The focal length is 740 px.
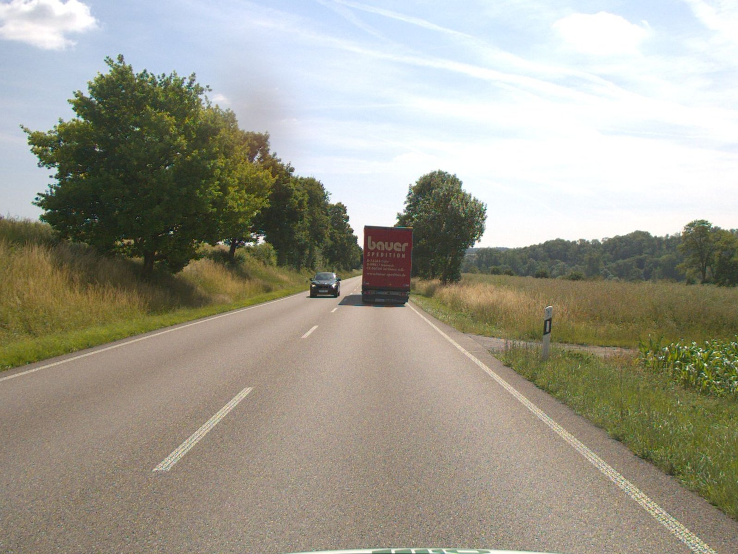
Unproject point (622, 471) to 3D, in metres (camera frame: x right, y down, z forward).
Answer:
(2.01, 1.47, 5.84)

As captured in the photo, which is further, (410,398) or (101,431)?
(410,398)

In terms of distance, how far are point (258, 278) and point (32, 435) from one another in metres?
53.6

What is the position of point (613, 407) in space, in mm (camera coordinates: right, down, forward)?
(2655, 1351, 8005)

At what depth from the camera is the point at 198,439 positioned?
694 cm

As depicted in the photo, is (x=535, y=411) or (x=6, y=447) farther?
(x=535, y=411)

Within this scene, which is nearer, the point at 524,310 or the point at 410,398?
the point at 410,398

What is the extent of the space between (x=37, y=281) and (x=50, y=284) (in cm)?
103

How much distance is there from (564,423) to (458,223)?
170 ft

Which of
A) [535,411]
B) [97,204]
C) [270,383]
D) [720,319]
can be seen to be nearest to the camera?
[535,411]

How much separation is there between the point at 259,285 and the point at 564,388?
141ft

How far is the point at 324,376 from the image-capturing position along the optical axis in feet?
36.6

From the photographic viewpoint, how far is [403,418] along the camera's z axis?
26.2 ft

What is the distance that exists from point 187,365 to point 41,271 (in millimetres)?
12787

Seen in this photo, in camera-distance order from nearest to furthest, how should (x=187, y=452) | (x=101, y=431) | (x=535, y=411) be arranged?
(x=187, y=452)
(x=101, y=431)
(x=535, y=411)

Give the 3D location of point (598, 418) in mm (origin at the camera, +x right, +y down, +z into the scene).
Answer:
(2456, 1445, 7891)

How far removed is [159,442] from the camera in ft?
22.5

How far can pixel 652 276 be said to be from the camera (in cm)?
2769

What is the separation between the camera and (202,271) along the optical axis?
145 feet

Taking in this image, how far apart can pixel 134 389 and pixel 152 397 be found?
78 cm

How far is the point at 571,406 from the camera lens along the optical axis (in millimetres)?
8898

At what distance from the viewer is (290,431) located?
23.9 feet

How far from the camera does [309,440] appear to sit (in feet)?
22.8
